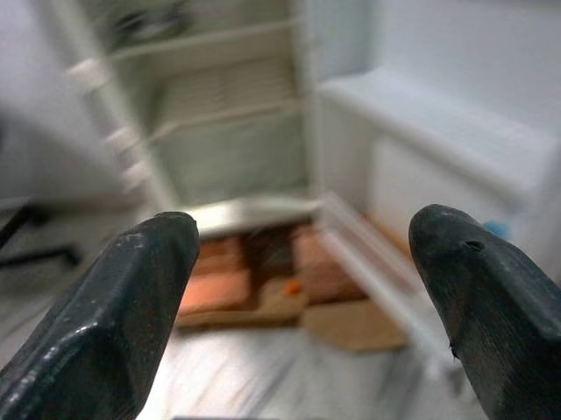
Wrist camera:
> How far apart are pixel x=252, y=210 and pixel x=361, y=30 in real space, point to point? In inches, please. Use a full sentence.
The vector from pixel x=252, y=210 to pixel x=361, y=30 has a length of 20.5 inches.
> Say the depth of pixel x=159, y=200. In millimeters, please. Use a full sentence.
In this image, the depth of pixel x=159, y=200 is roughly 824 millimeters.
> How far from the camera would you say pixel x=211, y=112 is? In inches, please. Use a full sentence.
The estimated depth of pixel x=211, y=112 from the camera is 32.0 inches.
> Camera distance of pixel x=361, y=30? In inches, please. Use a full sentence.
Pixel x=361, y=30 has a depth from the camera of 19.0 inches.
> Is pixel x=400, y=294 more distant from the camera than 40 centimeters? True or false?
true
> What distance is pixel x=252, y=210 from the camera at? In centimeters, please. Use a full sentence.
From the viewpoint of this photo, pixel x=252, y=210 is 89.9 centimeters away.
